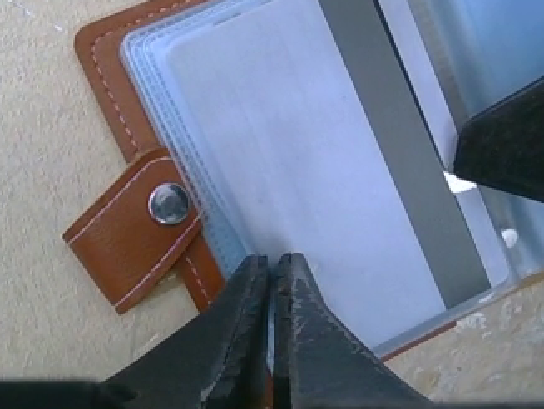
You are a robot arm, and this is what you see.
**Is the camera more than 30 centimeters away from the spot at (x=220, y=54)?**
No

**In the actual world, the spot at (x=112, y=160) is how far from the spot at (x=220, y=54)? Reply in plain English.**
I get 3.4 centimeters.

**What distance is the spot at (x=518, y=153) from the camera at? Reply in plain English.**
The spot at (x=518, y=153) sits about 13.8 centimeters away.

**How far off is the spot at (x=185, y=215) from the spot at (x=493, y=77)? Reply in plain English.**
My estimate is 8.3 centimeters.

